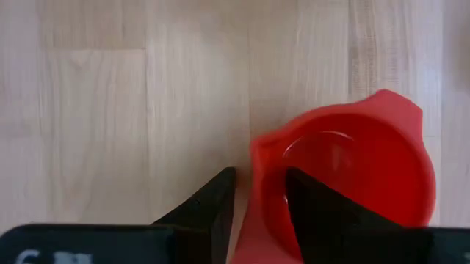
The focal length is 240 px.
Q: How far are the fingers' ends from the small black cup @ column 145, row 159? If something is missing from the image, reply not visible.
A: not visible
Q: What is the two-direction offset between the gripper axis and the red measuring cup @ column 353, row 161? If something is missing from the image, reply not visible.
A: right 4.5 cm, then up 0.5 cm
